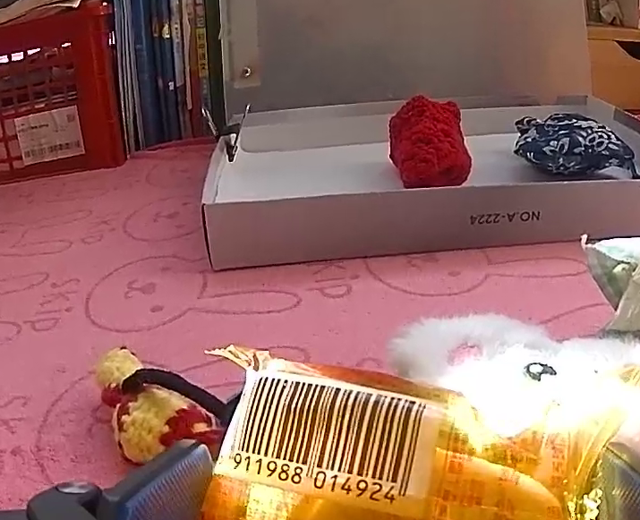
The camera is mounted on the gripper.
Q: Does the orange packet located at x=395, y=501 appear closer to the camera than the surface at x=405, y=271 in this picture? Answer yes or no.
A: yes
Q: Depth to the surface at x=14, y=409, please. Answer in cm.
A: 23.9 cm
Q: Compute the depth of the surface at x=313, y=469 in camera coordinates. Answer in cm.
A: 13.0 cm
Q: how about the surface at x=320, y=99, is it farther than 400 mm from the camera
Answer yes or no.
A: yes
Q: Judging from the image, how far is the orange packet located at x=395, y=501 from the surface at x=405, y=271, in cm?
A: 20.1 cm
